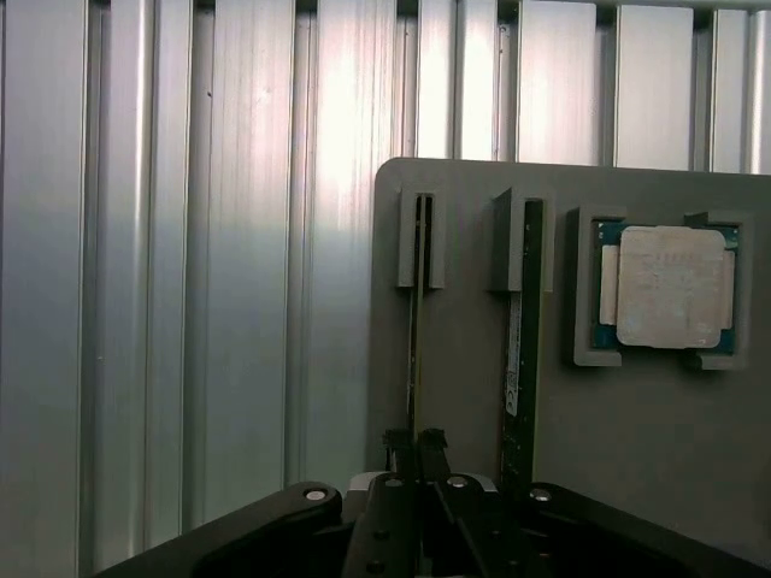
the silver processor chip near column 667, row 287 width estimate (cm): 4
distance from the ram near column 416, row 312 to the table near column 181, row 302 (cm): 9
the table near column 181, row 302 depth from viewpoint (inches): 7
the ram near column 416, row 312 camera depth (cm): 16
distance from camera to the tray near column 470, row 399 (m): 0.18
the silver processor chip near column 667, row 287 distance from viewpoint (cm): 17
